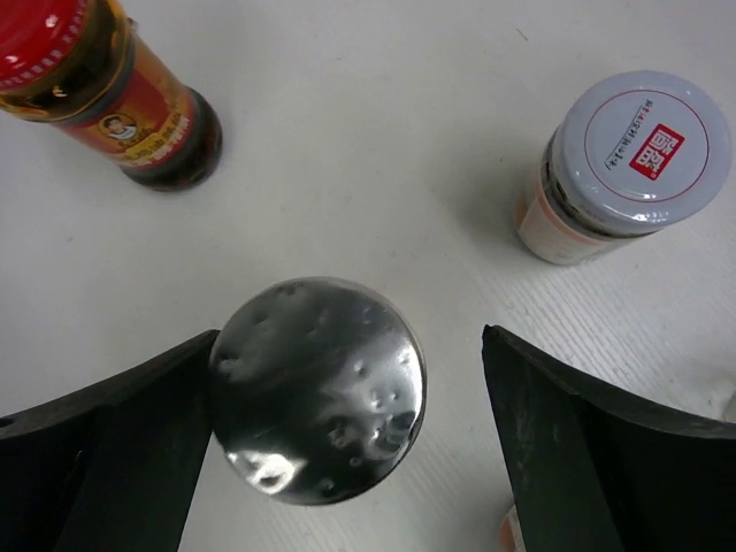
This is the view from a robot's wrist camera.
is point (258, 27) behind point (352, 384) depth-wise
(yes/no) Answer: Yes.
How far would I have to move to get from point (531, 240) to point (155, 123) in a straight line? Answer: 7.9 inches.
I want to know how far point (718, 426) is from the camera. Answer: 2.7 inches.
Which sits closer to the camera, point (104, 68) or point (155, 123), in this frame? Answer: Point (104, 68).
